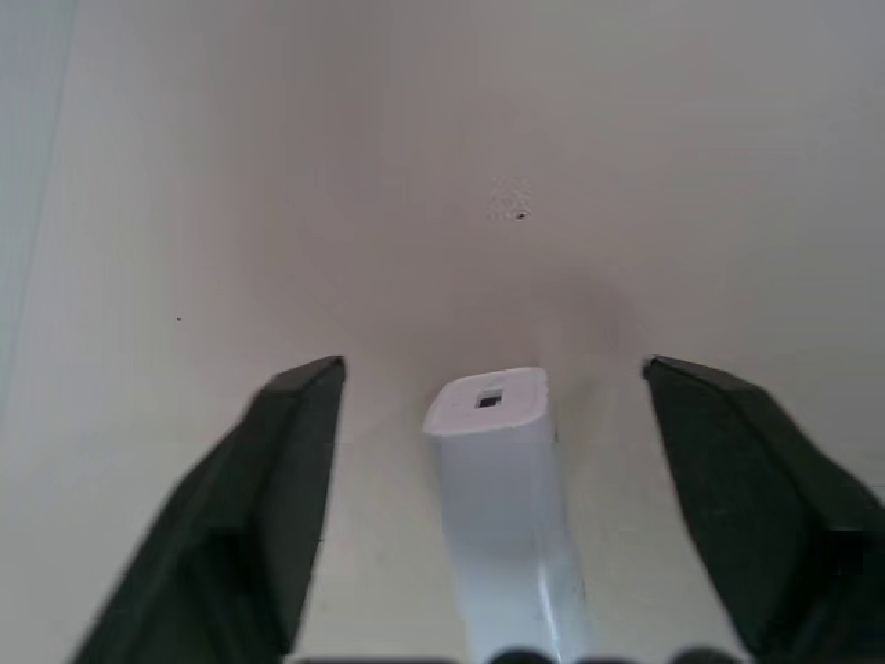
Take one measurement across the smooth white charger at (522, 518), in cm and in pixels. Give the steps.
Real size ≈ 2.3 cm
Edge pixels: (445, 532), (565, 511)
Apparent size = √((565 − 445)² + (532 − 511)²) = 122 px
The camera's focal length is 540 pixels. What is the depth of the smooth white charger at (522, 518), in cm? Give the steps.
Distance from the camera = focal length × real size ÷ apparent size = 540 × 2.3 ÷ 122 = 10.2 cm
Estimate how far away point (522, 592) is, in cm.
10.0
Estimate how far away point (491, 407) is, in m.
0.106
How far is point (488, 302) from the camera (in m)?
0.124
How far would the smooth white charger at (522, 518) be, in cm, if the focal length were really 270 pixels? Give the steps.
Distance from the camera = focal length × real size ÷ apparent size = 270 × 2.3 ÷ 122 = 5.1 cm
